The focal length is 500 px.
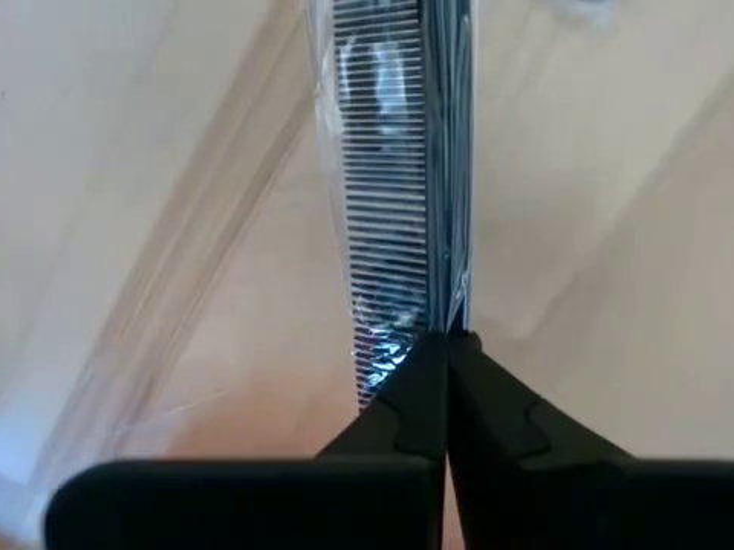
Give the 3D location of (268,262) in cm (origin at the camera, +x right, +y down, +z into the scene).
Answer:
(-3.1, -0.4, 15.8)

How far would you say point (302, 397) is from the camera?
17.0cm

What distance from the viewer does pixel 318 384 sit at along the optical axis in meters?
0.17

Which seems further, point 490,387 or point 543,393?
point 543,393

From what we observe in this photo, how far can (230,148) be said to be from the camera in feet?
0.49

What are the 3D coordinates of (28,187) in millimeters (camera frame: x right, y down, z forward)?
(-104, -27, 158)

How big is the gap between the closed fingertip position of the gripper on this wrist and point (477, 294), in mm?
51

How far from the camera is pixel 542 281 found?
0.500 ft

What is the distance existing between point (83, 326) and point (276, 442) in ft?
0.24

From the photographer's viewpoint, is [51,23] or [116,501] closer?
[116,501]

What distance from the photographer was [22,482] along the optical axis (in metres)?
0.19

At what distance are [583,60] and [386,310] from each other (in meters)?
0.09

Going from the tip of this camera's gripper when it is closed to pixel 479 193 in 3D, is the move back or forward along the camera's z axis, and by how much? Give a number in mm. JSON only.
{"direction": "forward", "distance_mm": 38}

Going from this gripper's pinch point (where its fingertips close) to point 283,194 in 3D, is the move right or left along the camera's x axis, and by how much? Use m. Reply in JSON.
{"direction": "left", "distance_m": 0.042}

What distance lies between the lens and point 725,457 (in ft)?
0.54

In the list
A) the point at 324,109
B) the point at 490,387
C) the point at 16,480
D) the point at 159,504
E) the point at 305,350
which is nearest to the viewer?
the point at 159,504

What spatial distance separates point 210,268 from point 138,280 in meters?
0.02

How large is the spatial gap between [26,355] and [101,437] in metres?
0.04

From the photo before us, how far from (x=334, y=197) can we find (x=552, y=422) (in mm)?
101

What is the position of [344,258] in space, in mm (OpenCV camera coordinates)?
(-7, -5, 156)

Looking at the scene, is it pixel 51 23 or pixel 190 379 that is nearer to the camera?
pixel 51 23

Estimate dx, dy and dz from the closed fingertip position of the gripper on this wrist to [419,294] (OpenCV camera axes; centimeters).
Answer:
(-0.6, -1.4, 0.2)

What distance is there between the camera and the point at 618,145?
140 mm

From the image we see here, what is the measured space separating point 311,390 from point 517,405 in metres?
0.11

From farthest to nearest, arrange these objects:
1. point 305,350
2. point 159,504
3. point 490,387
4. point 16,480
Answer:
point 16,480 → point 305,350 → point 490,387 → point 159,504

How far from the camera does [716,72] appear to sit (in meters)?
0.13

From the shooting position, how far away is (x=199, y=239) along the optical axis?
0.517 feet
